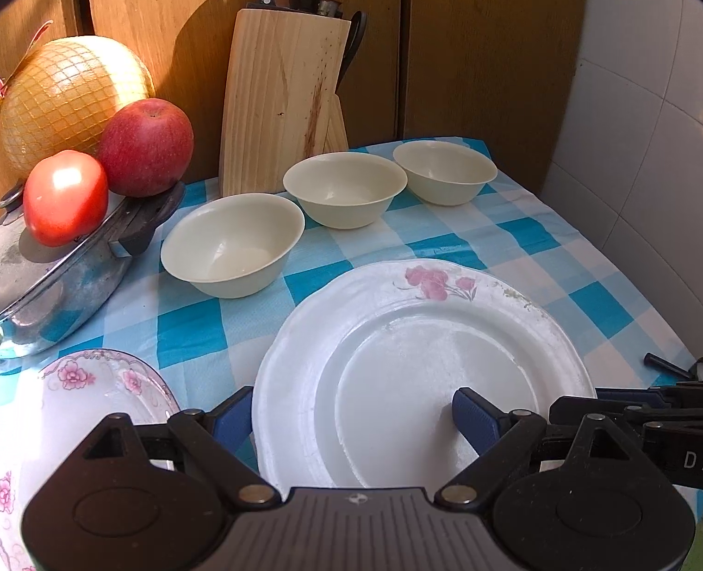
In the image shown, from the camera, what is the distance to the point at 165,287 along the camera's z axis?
27.0 centimetres

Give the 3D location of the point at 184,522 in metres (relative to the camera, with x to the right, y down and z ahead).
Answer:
(-0.030, 0.042, 0.045)

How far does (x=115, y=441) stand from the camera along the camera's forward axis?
0.071 metres

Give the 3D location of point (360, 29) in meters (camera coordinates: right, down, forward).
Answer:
(0.008, -0.267, 0.285)

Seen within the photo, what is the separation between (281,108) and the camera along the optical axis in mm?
313

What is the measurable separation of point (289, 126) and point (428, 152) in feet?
0.534

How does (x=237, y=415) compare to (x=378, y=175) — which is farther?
(x=378, y=175)

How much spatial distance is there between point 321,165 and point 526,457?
32.9 cm

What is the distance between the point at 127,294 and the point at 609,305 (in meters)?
0.441

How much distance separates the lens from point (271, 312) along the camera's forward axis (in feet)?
0.819

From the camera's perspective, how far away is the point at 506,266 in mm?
287

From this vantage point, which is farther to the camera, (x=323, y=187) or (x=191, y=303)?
(x=323, y=187)

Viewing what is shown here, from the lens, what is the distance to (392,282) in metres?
0.178

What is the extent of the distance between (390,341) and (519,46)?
20.87 inches

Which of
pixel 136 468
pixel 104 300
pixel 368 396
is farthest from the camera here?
pixel 104 300

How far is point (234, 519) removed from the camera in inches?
2.00

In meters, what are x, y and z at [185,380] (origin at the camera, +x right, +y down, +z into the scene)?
(-0.112, 0.062, 0.206)

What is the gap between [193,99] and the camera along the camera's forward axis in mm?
330

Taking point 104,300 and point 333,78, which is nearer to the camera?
point 104,300

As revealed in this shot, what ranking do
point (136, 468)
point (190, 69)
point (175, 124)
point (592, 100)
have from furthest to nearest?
1. point (592, 100)
2. point (190, 69)
3. point (175, 124)
4. point (136, 468)

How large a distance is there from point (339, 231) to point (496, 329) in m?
0.190

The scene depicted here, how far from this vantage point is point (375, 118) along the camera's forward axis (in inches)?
17.23

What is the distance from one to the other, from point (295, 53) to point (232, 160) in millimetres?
129
